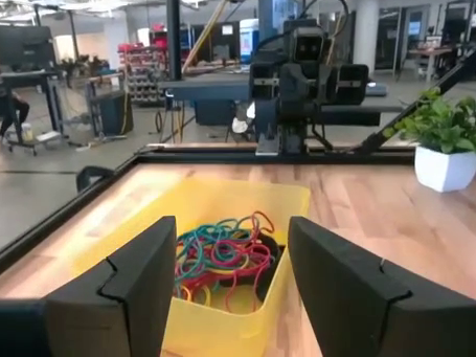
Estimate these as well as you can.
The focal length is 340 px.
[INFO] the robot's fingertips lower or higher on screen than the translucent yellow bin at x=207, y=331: higher
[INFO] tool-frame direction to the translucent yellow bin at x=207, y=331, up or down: down
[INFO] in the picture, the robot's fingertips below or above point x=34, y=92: below
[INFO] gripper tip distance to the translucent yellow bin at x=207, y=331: 17 centimetres
